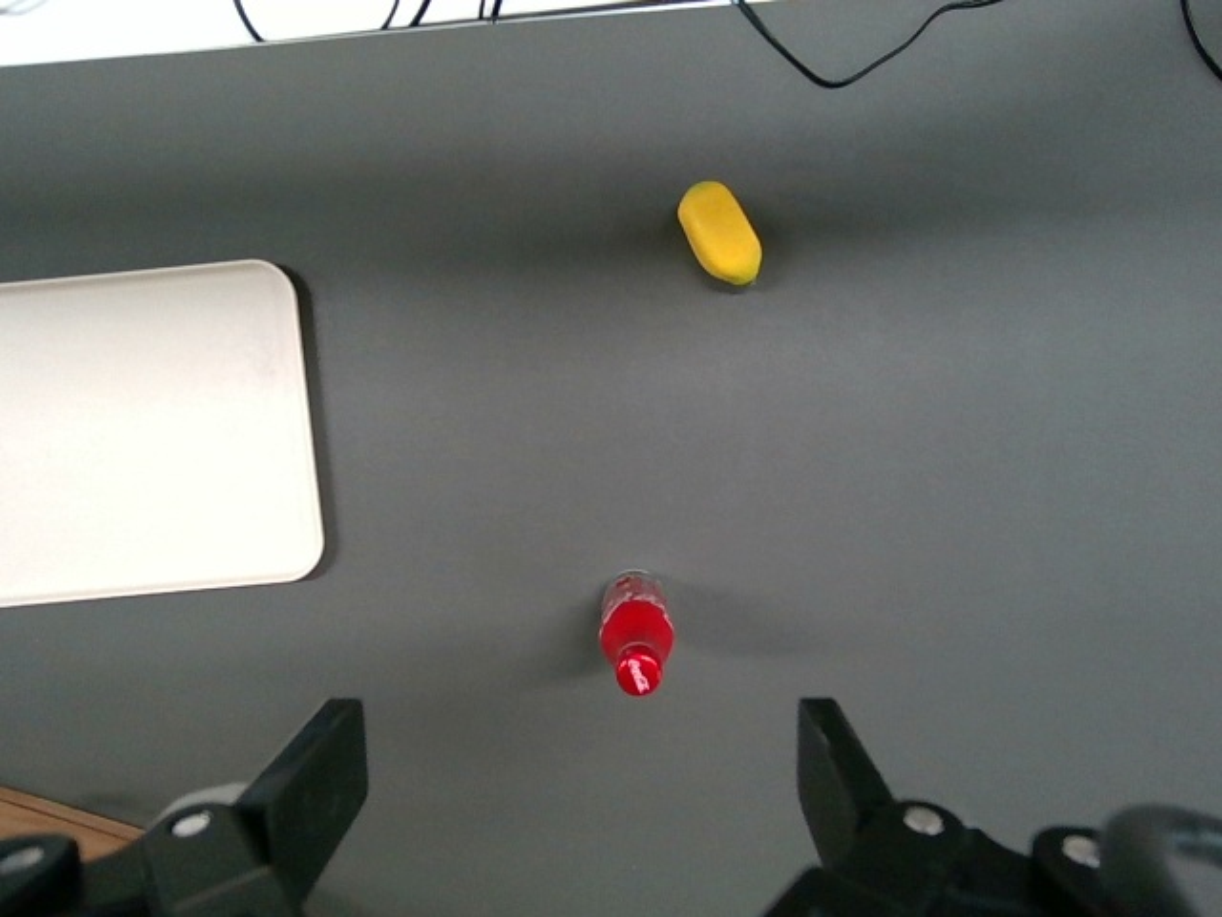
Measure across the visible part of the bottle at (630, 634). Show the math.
Actual span ≈ 4.8 cm
Endpoints: (600, 634), (673, 634)
Span in the image = 673 − 600 = 73 px
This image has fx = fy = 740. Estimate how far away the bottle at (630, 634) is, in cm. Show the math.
Depth = focal length × actual span ÷ span in the image = 740 × 4.8 ÷ 73 = 48.7 cm
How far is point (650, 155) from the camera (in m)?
0.603
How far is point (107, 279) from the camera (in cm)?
60.3
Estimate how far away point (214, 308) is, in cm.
60.5
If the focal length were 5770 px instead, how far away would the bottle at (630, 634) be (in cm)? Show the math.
Depth = focal length × actual span ÷ span in the image = 5770 × 4.8 ÷ 73 = 379.4 cm
